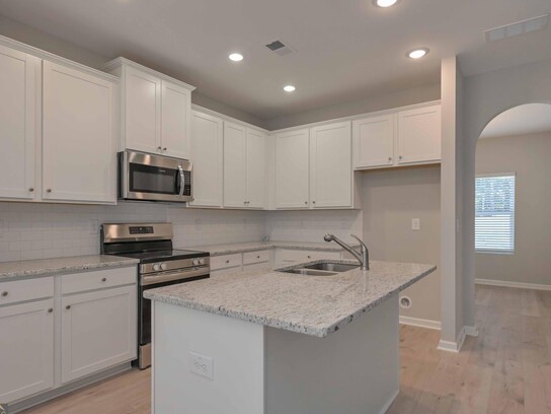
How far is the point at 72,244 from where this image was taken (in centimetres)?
290

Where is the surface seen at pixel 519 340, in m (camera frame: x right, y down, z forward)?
(2.41, 1.32, 3.60)

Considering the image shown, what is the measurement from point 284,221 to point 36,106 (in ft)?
10.6

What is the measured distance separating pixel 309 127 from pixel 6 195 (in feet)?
10.5

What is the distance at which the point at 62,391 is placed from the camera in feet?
7.88

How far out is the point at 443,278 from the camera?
330 centimetres

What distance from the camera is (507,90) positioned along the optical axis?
351cm

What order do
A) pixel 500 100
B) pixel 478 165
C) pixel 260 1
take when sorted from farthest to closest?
pixel 478 165 → pixel 500 100 → pixel 260 1

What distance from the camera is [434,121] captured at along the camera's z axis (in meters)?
3.61

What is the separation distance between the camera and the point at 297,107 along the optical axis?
468 centimetres

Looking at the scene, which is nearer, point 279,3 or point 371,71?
point 279,3

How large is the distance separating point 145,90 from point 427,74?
275cm

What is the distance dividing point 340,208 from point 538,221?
4120 mm

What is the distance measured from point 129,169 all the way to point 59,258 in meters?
0.87

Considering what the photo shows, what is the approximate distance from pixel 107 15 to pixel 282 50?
1361 mm

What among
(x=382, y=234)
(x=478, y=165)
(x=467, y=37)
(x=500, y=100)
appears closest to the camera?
(x=467, y=37)

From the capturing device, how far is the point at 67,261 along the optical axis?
8.45ft

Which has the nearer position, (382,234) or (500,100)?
(500,100)

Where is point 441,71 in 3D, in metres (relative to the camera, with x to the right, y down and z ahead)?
(1.59, -1.30, 3.50)

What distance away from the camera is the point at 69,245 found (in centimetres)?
288

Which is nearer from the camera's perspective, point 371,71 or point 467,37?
point 467,37

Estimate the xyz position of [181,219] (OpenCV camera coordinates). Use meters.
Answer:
(-1.03, 0.14, 3.89)

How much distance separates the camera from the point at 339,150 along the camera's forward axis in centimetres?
421
